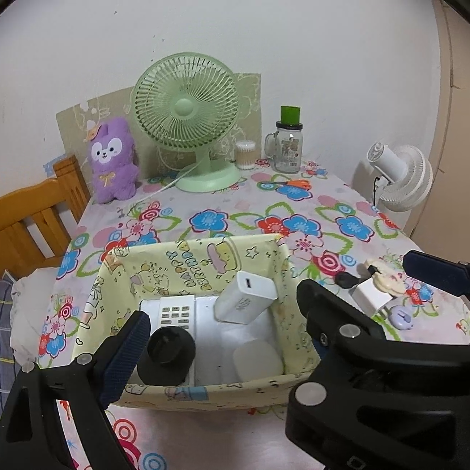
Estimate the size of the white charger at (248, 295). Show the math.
True span ≈ 6.5 cm
Edge pixels: (227, 322), (264, 277)
Apparent span = √((264 − 227)² + (322 − 277)²) = 58 px
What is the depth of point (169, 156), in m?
0.59
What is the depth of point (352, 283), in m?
0.29
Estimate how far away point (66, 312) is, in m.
0.28
